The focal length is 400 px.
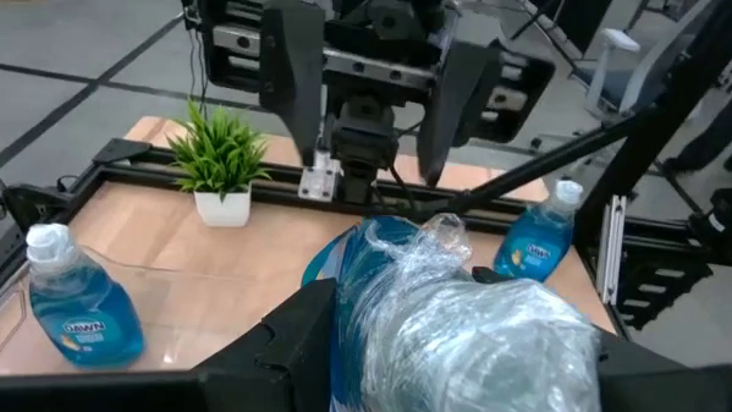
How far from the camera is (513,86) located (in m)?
0.222

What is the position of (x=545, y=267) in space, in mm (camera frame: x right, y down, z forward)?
(228, 78, 499)

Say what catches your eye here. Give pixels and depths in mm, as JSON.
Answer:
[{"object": "small potted plant", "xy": [221, 155], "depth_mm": 462}]

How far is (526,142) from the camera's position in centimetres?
258.0

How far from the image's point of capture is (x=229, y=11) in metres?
0.201

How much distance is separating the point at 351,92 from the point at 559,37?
4.497 m

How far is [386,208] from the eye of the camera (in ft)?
1.947

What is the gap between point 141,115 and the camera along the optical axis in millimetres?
2208

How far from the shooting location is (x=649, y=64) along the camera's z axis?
6.186 feet

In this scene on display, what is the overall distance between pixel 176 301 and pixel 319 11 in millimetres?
378

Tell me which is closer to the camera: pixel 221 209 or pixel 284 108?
pixel 284 108

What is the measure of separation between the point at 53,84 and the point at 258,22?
282.0cm

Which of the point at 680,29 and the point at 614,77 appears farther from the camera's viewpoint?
the point at 614,77

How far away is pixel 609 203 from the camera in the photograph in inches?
22.05

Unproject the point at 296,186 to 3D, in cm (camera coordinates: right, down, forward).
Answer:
(-10.6, -3.0, 60.6)

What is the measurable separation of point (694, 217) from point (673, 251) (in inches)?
4.24

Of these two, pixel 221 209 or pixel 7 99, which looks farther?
pixel 7 99

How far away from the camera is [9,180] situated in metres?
1.692
